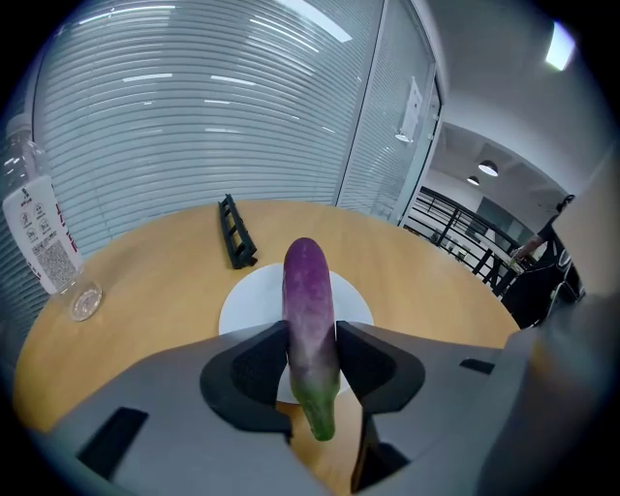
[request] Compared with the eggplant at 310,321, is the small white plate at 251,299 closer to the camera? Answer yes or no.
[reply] no
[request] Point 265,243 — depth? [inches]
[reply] 11.1 inches
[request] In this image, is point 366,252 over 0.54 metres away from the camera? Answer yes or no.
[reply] no
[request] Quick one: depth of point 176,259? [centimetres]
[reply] 20.2 centimetres
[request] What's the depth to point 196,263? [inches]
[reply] 8.1 inches
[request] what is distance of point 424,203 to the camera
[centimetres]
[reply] 226.5 centimetres
